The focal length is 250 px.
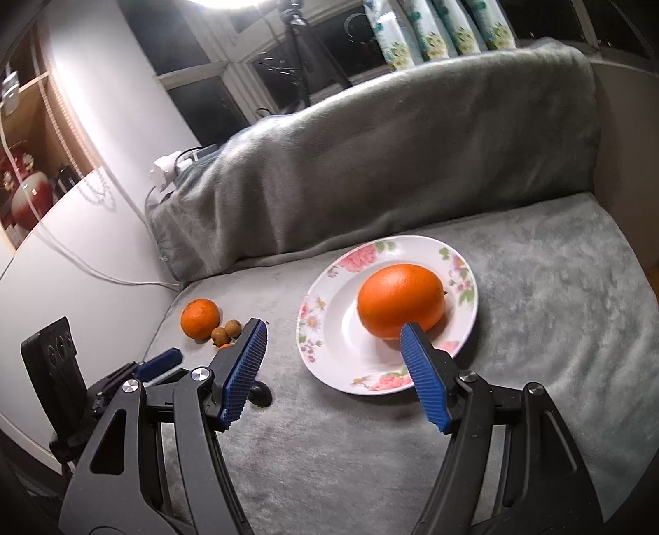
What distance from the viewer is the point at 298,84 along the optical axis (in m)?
0.327

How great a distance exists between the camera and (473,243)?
26.3 cm

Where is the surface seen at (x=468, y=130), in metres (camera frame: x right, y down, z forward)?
(0.154, -0.145, 0.227)

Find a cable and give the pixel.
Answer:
(131, 282)

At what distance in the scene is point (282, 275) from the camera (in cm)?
40.0

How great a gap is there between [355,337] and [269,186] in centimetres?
23.9

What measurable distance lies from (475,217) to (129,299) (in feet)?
2.244

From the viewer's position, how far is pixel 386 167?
0.946ft

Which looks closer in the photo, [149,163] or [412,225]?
[412,225]

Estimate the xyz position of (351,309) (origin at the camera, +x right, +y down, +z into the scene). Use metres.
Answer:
(0.022, 0.055, 0.277)

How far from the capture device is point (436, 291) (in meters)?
0.192

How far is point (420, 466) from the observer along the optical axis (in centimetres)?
12.9

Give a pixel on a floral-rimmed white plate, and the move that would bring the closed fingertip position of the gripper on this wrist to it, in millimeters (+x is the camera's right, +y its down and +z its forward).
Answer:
[321, 329], offset (-11, 37, 130)

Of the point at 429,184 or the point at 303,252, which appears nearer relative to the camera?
the point at 429,184

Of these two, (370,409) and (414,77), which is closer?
(370,409)

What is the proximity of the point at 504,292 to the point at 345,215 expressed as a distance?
0.758ft

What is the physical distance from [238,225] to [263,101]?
86.7 centimetres

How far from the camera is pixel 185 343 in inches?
15.36

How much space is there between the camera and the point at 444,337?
0.186 meters
